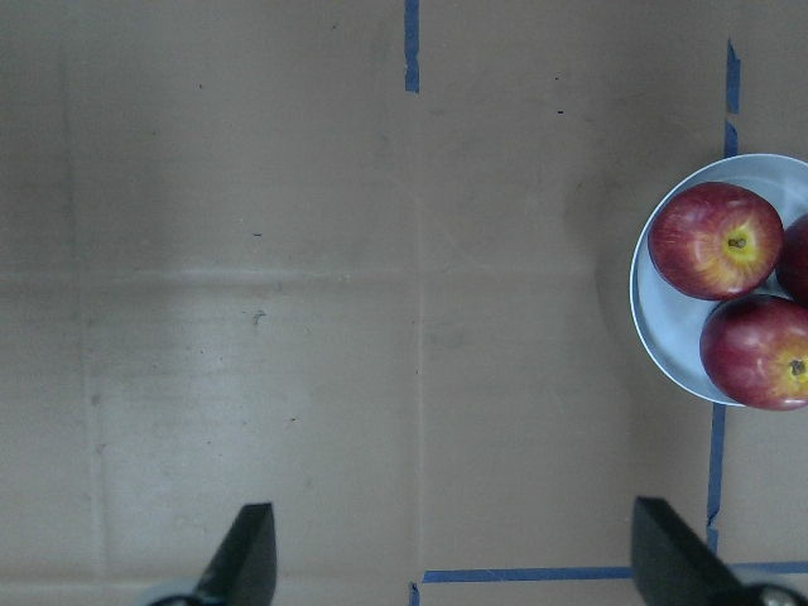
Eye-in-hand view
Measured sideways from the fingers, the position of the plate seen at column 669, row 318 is 7 inches right.
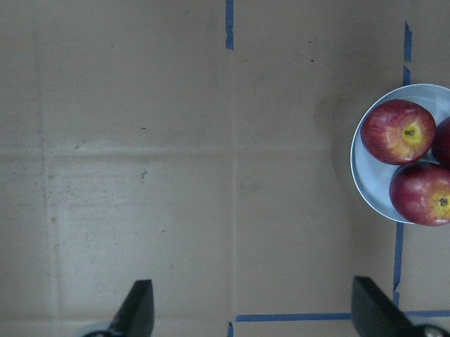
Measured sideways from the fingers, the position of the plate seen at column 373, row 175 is 7 inches right.
